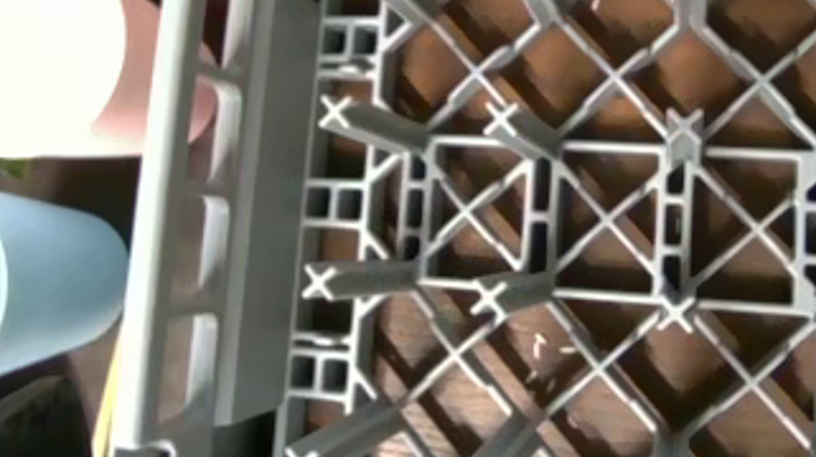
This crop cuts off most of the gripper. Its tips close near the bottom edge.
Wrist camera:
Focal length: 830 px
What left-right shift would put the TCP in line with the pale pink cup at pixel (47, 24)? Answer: Just about 0.166 metres left.
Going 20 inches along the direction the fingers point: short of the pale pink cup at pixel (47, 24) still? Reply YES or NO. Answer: NO
